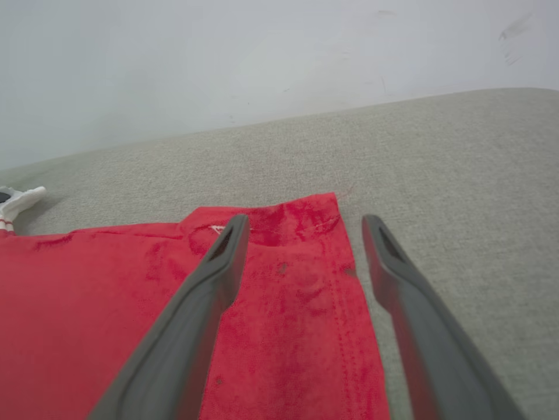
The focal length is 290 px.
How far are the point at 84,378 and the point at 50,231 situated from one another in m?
0.16

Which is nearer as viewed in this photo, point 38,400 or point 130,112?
point 38,400

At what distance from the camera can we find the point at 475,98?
0.984ft

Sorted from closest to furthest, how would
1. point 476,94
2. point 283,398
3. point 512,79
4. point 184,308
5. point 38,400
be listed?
point 184,308, point 283,398, point 38,400, point 476,94, point 512,79

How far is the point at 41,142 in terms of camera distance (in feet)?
1.88

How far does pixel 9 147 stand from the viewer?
1.915 feet

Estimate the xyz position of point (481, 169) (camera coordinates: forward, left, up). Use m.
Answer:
(0.203, -0.154, 0.031)

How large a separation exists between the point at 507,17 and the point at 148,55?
563 mm

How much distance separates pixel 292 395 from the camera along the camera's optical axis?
12.2 cm

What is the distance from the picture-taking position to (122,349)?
0.506 feet

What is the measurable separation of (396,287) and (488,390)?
1.20 inches

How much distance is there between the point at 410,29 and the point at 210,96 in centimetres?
34.1

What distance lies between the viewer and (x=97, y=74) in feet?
1.58

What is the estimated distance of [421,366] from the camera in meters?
0.06

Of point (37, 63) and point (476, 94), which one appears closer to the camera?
point (476, 94)

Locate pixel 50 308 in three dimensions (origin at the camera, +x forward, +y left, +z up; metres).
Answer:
(0.184, 0.143, -0.061)

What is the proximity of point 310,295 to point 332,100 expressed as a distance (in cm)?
42.3

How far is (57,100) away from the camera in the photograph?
0.52m

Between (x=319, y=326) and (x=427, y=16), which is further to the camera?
(x=427, y=16)

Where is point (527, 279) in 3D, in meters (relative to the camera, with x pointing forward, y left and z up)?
(0.138, -0.131, -0.037)

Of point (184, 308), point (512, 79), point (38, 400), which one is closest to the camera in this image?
point (184, 308)

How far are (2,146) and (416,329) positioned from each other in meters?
0.80

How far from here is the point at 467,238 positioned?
6.37 inches
